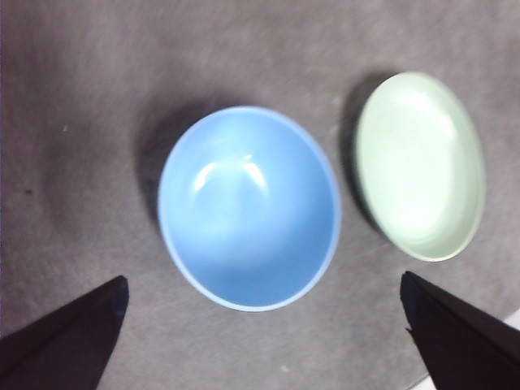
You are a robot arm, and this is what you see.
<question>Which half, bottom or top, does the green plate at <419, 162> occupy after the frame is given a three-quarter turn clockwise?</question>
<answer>top</answer>
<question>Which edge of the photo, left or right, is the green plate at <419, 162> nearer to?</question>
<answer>right</answer>
